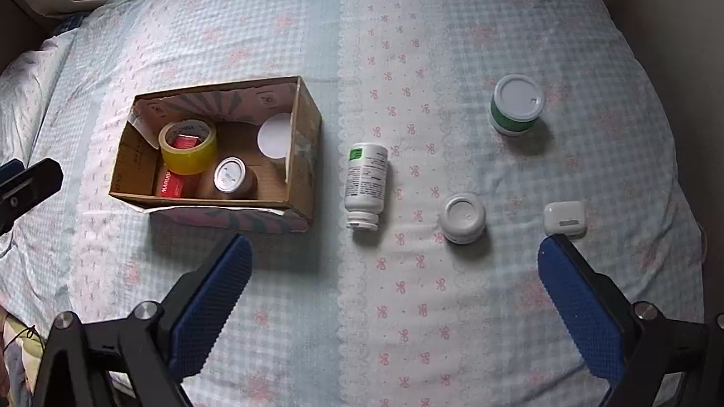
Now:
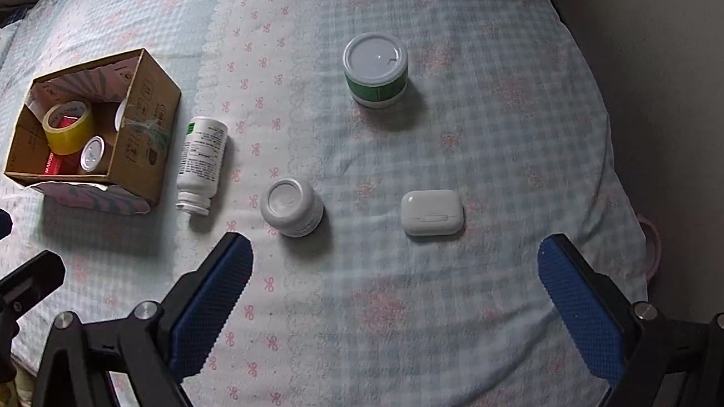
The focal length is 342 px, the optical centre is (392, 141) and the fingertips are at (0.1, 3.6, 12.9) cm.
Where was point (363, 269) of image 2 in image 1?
[518, 265]
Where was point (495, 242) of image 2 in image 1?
[606, 238]
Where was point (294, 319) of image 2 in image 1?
[465, 310]
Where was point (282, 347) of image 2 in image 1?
[453, 335]
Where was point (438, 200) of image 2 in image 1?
[570, 209]
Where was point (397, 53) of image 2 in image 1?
[537, 94]
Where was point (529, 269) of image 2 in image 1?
[628, 258]
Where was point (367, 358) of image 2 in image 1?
[523, 334]
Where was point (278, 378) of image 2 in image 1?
[449, 362]
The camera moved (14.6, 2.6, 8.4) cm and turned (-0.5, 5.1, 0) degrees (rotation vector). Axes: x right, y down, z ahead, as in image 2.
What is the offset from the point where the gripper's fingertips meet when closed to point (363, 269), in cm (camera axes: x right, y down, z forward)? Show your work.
Same point in image 1: (518, 265)
Lens distortion: too large to triangulate
Depth by eye: about 30.5 cm
Right of the camera: about -2.7 cm
Down from the camera: about 12.1 cm
Offset = (right, down, depth) - fingertips = (-2.7, 12.1, 30.5) - (0.1, 3.6, 12.9) = (-2.8, 8.5, 17.6) cm
If I closed now, would that point be between the fingertips? no
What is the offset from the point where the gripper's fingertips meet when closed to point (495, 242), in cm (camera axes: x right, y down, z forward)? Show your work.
Same point in image 1: (606, 238)
Lens distortion: too large to triangulate
Depth by eye: about 30.9 cm
Right of the camera: about 9.9 cm
Down from the camera: about 9.7 cm
Offset = (right, down, depth) - fingertips = (9.9, 9.7, 30.9) - (0.1, 3.6, 12.9) = (9.8, 6.1, 18.0) cm
If I closed now, would that point be between the fingertips? no
